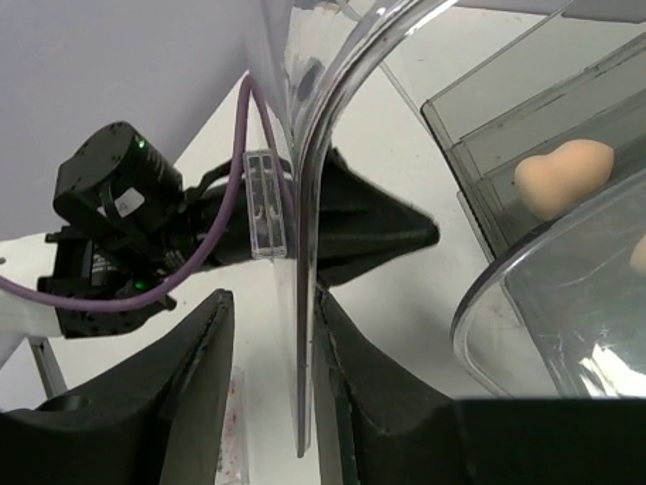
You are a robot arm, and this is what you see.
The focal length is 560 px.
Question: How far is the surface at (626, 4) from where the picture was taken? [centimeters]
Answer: Around 34.2 centimeters.

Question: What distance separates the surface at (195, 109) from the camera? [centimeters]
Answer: Around 90.8 centimeters.

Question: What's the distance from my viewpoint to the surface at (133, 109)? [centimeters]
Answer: Around 85.0 centimeters.

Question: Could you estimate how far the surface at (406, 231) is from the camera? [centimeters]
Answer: Around 30.4 centimeters.

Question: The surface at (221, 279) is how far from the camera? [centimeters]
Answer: Around 67.8 centimeters.

